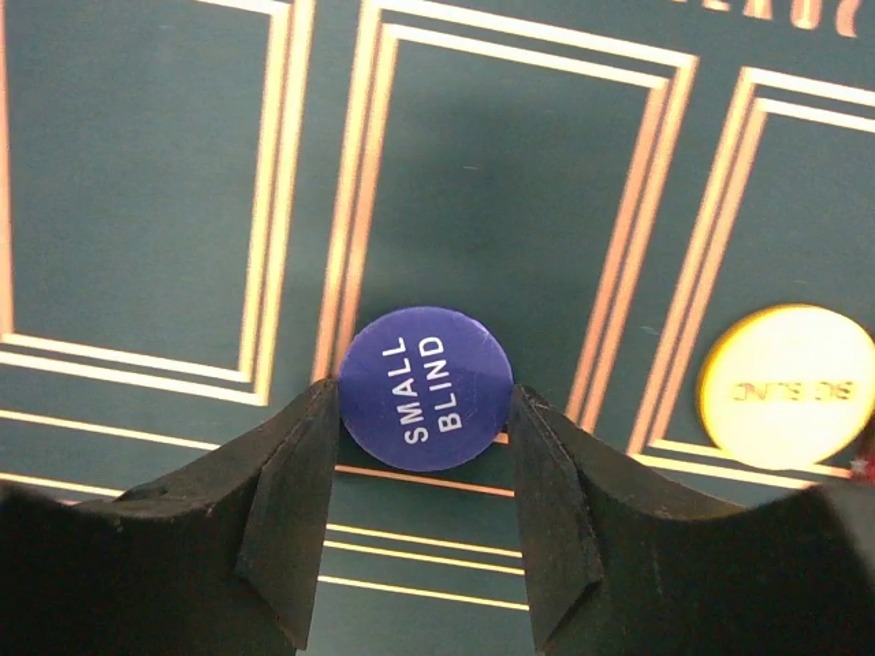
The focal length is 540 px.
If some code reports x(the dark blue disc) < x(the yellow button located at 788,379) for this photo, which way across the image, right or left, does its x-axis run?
Right
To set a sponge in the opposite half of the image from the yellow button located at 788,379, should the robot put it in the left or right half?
Left
